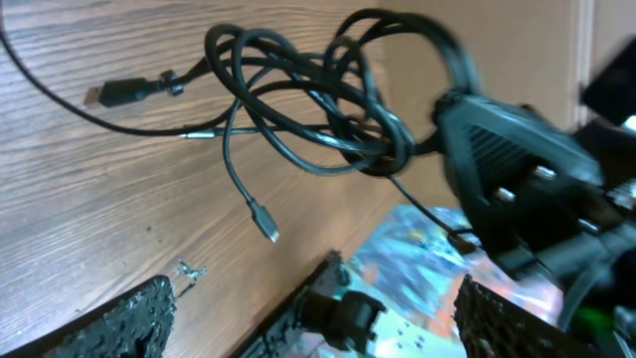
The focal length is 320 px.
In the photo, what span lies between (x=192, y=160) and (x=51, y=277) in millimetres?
190

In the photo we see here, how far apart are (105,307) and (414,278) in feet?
3.803

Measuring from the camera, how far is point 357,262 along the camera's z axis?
4.082 ft

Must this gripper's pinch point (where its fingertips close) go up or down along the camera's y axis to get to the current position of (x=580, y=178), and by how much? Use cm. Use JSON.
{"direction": "up", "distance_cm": 3.4}

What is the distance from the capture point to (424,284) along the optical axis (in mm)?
1107

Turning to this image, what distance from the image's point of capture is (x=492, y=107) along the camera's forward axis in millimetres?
152

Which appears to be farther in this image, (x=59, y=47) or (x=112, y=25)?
(x=112, y=25)

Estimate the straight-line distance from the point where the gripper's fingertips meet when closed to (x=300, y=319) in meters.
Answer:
0.494

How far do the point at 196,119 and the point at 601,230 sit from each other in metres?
0.419

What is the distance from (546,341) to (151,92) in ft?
1.317

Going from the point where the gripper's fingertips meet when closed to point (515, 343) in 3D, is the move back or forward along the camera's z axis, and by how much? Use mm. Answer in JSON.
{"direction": "back", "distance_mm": 26}

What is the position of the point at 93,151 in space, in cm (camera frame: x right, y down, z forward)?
(-23.4, -2.9, 33.3)

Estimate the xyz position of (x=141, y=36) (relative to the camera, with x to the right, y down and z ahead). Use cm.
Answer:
(-20.4, -16.4, 36.8)

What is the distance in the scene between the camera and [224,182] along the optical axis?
0.467 m

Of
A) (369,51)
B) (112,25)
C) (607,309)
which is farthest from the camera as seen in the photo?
(369,51)

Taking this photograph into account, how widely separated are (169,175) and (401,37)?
2.306 ft

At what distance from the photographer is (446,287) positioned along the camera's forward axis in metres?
1.064

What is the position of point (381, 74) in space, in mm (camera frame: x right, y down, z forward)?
(167, -283, 867)

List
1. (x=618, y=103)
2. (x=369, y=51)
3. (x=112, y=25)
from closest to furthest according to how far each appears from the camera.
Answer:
(x=618, y=103) < (x=112, y=25) < (x=369, y=51)

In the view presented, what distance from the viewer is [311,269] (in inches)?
25.33

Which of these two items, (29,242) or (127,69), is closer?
(29,242)

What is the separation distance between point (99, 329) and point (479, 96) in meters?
0.165

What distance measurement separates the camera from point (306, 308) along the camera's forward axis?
0.548m

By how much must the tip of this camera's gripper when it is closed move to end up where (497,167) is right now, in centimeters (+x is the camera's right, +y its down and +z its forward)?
(9.3, -4.0, 7.2)

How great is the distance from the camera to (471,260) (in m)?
0.985

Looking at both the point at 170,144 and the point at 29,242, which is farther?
the point at 170,144

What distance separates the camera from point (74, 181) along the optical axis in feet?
1.049
